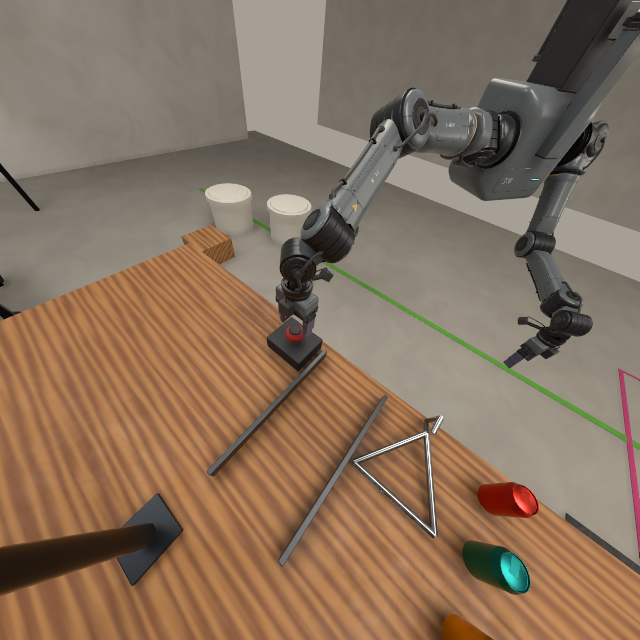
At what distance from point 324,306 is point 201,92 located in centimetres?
427.3

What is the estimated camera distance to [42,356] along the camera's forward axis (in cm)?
61.8

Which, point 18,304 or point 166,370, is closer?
point 166,370

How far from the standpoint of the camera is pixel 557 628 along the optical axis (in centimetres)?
41.0

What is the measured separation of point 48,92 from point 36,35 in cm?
44.4

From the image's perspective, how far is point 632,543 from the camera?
113.8 cm

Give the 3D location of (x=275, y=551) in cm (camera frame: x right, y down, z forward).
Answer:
(-8.5, 44.3, 43.3)

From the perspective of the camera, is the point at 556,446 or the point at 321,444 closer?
the point at 321,444

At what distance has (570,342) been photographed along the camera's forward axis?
6.412 ft

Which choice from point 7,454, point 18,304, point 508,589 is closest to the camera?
point 508,589

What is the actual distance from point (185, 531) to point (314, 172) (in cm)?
439.0

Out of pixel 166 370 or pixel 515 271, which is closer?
pixel 166 370

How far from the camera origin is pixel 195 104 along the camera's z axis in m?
3.581

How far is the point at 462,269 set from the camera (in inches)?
97.11

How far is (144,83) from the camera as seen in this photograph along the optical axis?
304.4cm

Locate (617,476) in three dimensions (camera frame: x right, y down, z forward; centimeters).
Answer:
(174.1, 91.6, 132.5)

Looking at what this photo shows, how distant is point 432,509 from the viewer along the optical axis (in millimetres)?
480

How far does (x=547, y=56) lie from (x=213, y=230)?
7.179 feet

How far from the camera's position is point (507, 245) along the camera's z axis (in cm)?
290.0

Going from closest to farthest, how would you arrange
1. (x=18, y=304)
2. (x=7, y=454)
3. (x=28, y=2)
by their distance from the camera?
(x=7, y=454), (x=18, y=304), (x=28, y=2)

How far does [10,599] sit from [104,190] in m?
3.736

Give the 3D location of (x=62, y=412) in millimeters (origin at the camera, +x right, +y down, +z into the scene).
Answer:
(-615, 221, 541)

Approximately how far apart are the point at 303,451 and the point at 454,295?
2187mm
